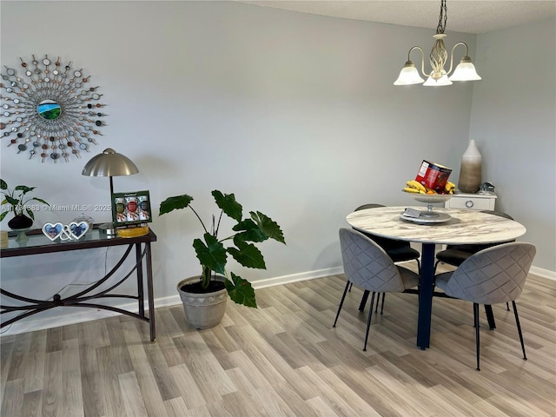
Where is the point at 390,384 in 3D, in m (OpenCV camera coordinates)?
(0.62, 0.97, 2.29)

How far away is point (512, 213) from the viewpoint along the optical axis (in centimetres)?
425

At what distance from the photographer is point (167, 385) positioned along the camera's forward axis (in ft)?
7.45

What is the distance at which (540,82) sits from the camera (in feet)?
12.7

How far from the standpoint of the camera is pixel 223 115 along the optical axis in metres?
3.29

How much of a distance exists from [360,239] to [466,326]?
1.17 metres

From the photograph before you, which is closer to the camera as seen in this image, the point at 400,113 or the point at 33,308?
the point at 33,308

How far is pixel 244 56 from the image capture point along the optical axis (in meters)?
3.30

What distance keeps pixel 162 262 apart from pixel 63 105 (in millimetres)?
1326

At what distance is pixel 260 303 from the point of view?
3.36m

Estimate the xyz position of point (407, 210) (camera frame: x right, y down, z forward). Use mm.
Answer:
(942, 16, 3006)

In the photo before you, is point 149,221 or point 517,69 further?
point 517,69

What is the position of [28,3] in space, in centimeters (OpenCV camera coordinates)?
(-156, -128, 258)

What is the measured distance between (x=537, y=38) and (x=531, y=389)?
3191 millimetres

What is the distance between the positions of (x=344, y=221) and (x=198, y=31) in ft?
6.98

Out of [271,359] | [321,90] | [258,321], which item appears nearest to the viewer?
[271,359]

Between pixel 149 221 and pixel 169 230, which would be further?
pixel 169 230

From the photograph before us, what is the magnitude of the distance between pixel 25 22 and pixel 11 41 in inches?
5.8

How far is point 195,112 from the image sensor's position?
3176 millimetres

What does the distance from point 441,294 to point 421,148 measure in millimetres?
1959

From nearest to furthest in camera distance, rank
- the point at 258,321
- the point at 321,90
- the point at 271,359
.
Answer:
the point at 271,359 < the point at 258,321 < the point at 321,90

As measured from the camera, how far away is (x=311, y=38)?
140 inches

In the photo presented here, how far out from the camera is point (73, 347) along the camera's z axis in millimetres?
2660
